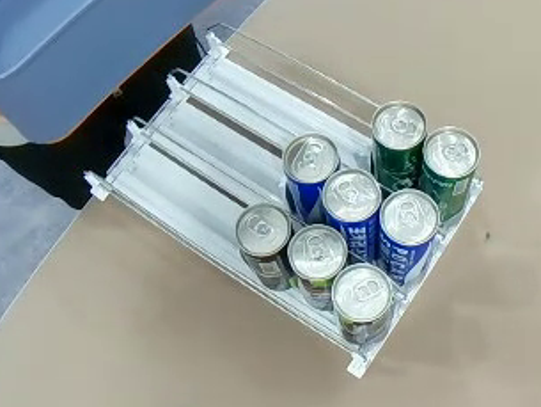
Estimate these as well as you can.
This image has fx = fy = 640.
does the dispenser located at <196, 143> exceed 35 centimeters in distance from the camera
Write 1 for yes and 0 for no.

1

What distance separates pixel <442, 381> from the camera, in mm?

approximately 611 millimeters

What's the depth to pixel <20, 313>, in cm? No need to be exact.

approximately 71 centimeters

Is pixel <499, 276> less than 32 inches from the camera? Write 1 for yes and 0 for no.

1

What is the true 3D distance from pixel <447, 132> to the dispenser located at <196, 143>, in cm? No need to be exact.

approximately 31 centimeters

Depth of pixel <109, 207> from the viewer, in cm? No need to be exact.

approximately 74 centimeters

